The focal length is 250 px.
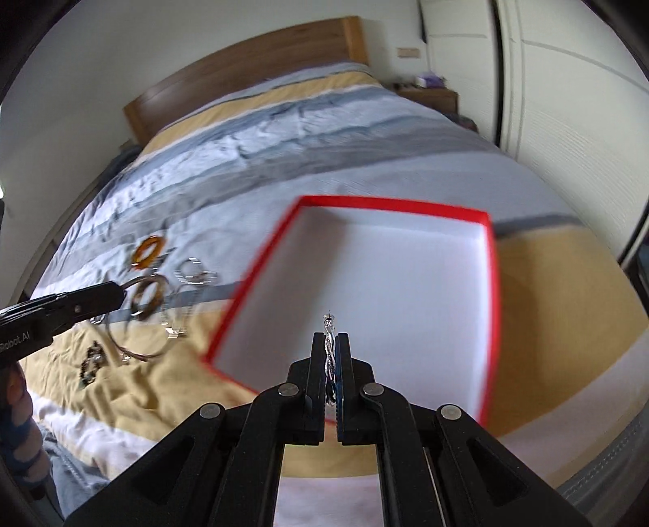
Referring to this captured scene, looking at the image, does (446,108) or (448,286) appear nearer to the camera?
(448,286)

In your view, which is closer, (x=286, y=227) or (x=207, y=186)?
(x=286, y=227)

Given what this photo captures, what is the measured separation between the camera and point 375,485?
0.395 ft

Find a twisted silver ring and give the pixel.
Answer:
(329,349)

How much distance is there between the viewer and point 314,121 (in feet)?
2.096

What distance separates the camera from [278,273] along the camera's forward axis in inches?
9.62

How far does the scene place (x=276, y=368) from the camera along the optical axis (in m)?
0.195

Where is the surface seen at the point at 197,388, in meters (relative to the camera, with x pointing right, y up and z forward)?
(-0.123, -0.104, 0.191)

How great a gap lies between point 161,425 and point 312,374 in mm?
203

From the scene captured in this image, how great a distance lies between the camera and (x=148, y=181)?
2.335ft

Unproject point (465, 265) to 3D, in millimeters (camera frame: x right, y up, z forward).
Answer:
(129, 10, 214)

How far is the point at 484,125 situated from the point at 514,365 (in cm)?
150.9

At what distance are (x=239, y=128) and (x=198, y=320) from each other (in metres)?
0.861

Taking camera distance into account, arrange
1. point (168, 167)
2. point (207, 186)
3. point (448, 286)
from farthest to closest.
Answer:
point (168, 167), point (207, 186), point (448, 286)

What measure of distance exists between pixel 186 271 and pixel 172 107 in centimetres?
185.5

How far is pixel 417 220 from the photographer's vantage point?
0.243 m

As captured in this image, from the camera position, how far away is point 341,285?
0.232m

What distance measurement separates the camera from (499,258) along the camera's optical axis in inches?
8.20
